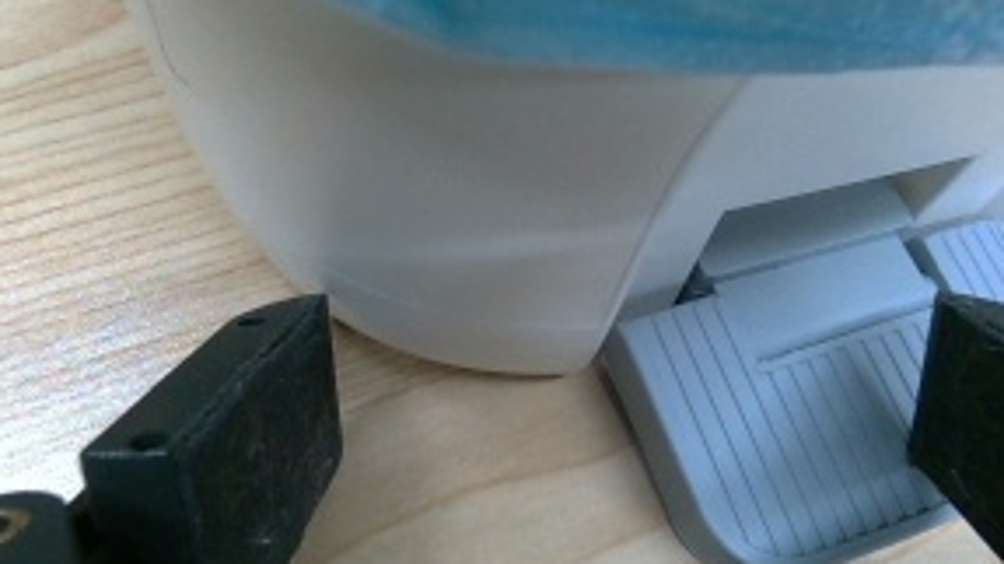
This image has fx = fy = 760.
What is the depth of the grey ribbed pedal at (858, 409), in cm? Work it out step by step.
Physical size ≈ 3.8 cm
Edge pixels: (801, 259), (906, 534)
Apparent size = √((906 − 801)² + (534 − 259)²) = 294 px
Depth = focal length × physical size / apparent size = 760 × 3.8 / 294 = 9.8 cm
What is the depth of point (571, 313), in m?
0.096
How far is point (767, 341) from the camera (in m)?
0.106
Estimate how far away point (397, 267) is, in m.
0.088
